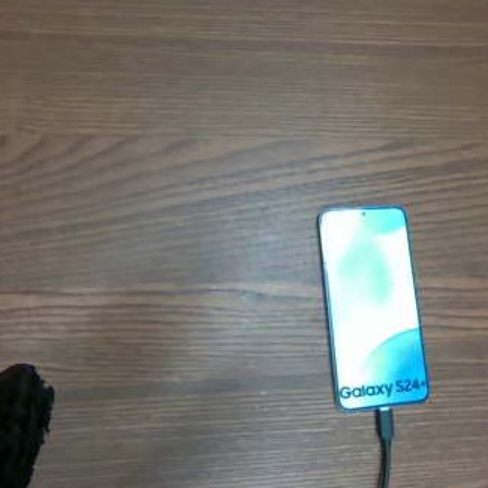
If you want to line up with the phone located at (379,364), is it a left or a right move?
Right.
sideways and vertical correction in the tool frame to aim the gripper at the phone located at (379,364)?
3.0 inches right, 7.7 inches down.
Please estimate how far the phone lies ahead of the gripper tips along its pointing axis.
8.7 inches.
